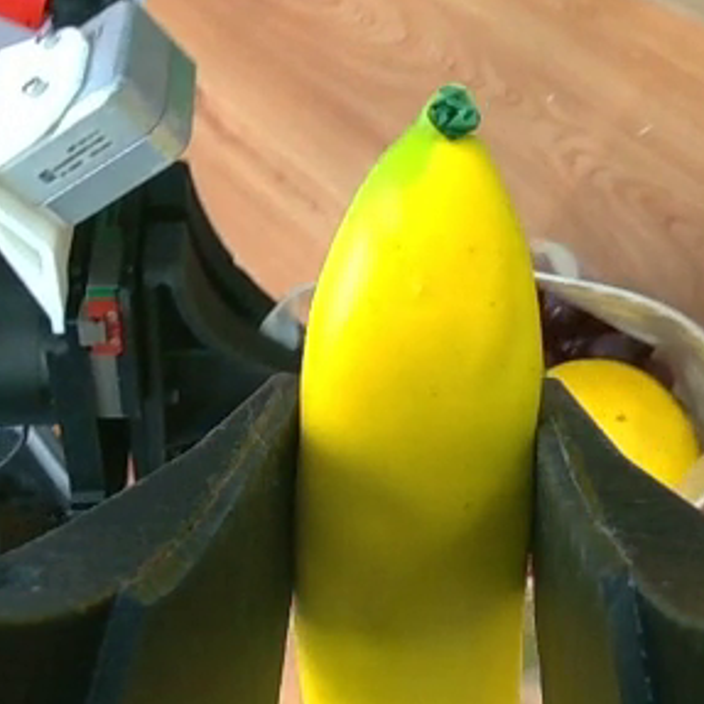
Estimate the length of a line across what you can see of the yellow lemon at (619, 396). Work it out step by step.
True size ≈ 5.8 cm
Endpoints: (581, 358), (688, 465)
Size in the image = √((688 − 581)² + (465 − 358)²) = 151 px
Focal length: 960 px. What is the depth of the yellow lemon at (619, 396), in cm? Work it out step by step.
Distance from the camera = focal length × true size / size in the image = 960 × 5.8 / 151 = 36.9 cm
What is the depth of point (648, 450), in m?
0.357
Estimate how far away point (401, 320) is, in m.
0.113
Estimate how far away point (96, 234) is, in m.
0.251
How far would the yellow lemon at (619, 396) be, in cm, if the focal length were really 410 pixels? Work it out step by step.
Distance from the camera = focal length × true size / size in the image = 410 × 5.8 / 151 = 15.7 cm
